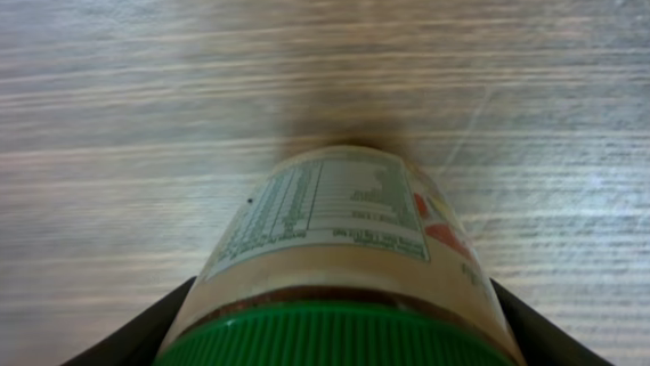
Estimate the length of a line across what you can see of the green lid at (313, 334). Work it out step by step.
Actual size ≈ 4.5 cm
Opposite edges: (186, 334), (472, 334)
Size in pixels = 472 − 186 = 286 px
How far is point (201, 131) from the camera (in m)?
0.121
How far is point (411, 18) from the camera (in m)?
0.102
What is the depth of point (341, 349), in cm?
4.9
